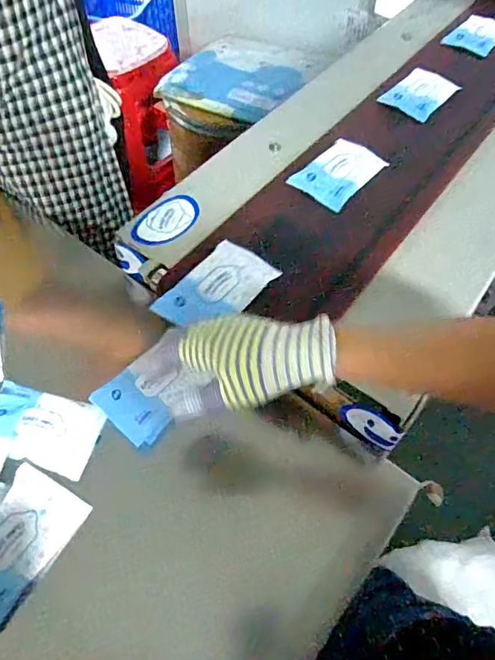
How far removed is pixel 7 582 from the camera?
466 mm

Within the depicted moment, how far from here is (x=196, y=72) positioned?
4.588 feet

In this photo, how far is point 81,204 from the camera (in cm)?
79.0

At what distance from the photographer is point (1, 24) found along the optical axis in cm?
60.5

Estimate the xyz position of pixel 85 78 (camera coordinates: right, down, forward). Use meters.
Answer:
(-0.234, -0.365, 0.688)

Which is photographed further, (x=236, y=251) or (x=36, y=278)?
(x=36, y=278)

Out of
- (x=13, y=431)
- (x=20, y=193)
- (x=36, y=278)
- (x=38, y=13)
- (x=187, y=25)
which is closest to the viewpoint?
(x=13, y=431)

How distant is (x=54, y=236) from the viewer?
0.902 metres

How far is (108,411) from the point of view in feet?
1.834

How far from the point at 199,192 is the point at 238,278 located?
0.238 m

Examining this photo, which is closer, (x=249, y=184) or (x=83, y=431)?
(x=83, y=431)

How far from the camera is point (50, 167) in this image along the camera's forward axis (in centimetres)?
74.0

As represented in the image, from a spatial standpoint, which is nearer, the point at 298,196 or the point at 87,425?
the point at 87,425

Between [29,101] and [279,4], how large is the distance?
1.317m

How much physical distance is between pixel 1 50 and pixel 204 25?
4.841ft

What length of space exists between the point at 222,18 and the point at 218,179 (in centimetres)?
139.6

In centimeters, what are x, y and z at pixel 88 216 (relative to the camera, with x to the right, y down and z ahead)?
(-26.8, -19.3, 80.4)

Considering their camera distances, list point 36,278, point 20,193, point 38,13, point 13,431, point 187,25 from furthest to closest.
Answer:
point 187,25 > point 36,278 > point 20,193 > point 38,13 > point 13,431

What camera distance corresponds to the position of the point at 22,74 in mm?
640

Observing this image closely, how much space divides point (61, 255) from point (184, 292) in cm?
47.2

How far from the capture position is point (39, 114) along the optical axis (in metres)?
0.676

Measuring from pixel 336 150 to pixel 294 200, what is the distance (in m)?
0.128

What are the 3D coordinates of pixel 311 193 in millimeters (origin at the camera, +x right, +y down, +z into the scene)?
(91, -194, 673)
